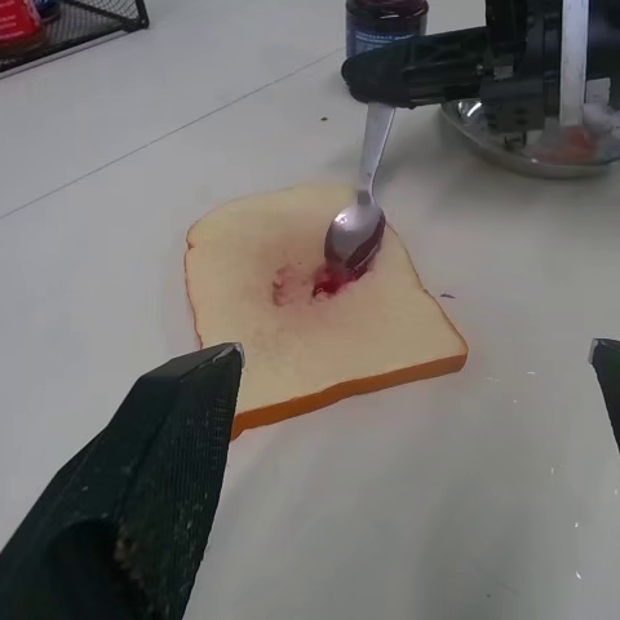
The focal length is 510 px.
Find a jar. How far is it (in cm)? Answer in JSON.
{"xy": [375, 22], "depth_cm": 32.7}
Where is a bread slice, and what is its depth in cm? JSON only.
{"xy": [320, 349], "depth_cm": 20.4}
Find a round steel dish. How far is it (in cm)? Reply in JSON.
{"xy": [611, 138], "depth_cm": 32.2}
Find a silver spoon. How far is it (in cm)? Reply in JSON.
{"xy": [355, 231], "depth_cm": 24.6}
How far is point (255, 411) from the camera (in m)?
0.186
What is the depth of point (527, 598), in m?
0.156
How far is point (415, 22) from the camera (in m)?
0.333
